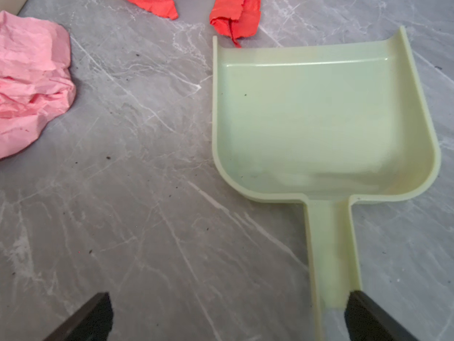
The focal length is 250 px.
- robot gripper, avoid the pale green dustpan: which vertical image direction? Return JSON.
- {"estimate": "down"}
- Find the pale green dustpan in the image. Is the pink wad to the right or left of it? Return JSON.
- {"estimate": "left"}
